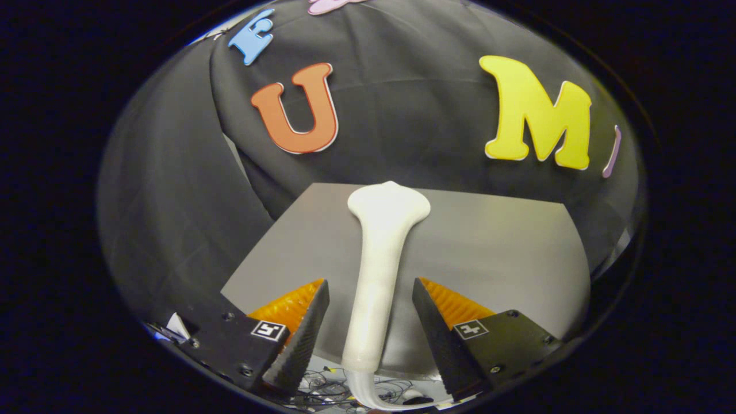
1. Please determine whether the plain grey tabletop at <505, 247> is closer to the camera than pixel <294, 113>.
yes
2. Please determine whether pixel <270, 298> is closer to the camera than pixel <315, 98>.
yes
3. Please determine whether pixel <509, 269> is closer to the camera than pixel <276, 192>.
yes
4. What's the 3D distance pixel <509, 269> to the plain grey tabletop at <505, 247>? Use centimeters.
2.9
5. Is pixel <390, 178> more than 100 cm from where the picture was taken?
no
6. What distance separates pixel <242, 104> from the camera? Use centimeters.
36.4
